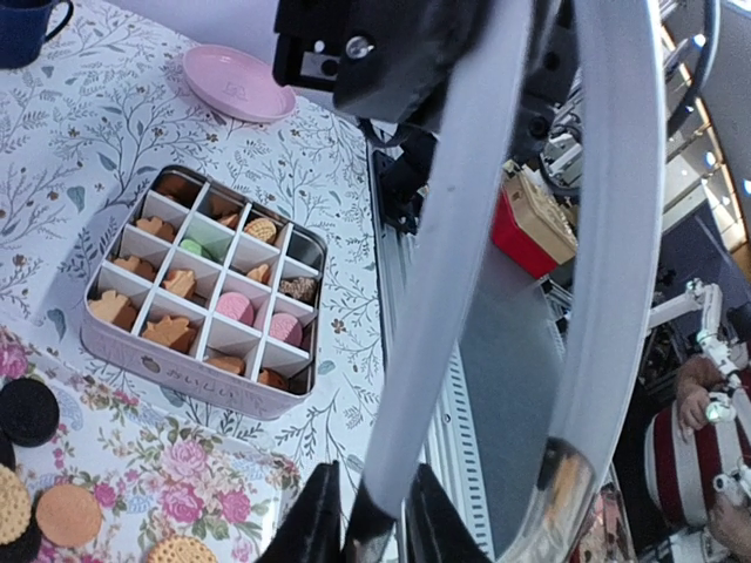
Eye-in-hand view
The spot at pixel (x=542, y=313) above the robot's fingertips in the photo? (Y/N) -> Y
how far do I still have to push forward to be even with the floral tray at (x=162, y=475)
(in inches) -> ~3.3 in
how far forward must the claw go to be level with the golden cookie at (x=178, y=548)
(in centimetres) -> ~3.8 cm
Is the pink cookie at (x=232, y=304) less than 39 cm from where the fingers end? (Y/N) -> Y
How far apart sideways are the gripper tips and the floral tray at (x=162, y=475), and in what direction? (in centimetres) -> 14.5 cm to the left
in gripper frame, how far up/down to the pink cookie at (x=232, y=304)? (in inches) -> 2.6 in down
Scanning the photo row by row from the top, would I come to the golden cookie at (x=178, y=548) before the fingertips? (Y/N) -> N
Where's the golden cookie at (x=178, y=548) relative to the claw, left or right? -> left
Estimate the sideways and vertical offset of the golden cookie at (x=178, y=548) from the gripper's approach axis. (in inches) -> 4.9 in to the left, 6.0 in down
